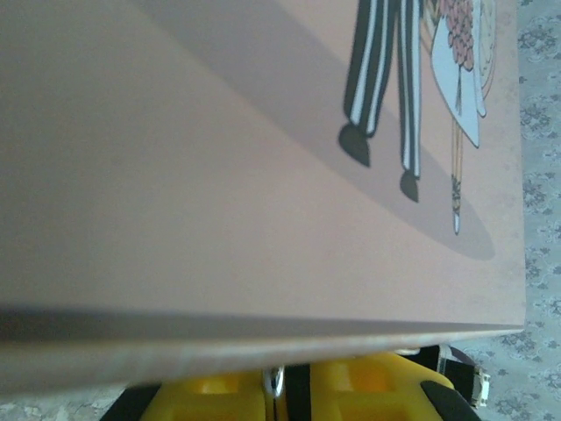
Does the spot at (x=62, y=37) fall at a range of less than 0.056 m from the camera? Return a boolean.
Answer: True
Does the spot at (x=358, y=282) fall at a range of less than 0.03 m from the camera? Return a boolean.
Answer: False
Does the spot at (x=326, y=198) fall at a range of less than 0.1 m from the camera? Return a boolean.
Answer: True
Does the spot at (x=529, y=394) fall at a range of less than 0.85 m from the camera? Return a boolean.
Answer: True
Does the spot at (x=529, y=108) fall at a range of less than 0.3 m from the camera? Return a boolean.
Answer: False
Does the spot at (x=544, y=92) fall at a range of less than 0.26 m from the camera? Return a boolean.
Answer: False
